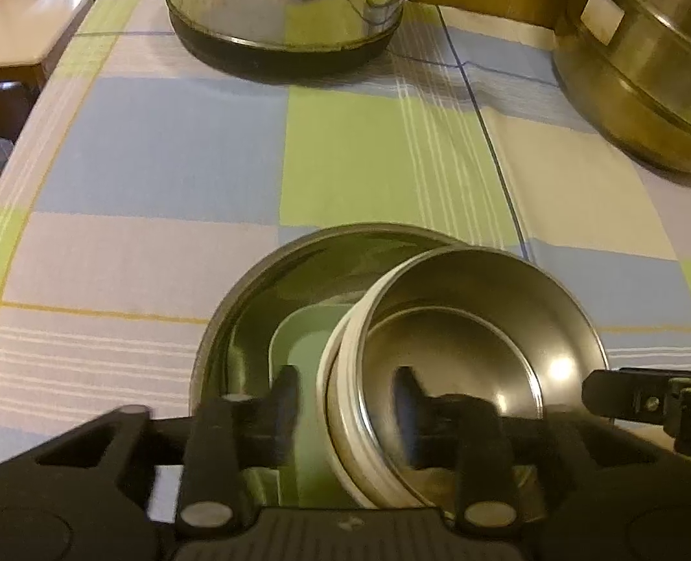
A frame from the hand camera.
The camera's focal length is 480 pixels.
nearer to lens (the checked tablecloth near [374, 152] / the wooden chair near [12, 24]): The checked tablecloth.
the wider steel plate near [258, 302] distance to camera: 249 mm.
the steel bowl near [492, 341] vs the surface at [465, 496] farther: The steel bowl near [492, 341].
